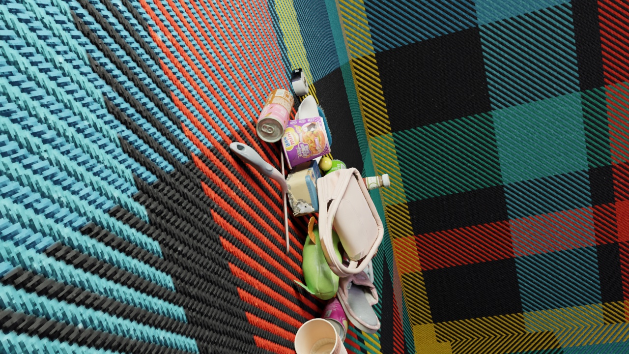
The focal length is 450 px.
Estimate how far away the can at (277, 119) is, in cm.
92.0
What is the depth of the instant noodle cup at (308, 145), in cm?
99.9
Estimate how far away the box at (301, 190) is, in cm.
102.7
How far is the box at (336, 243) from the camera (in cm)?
116.6
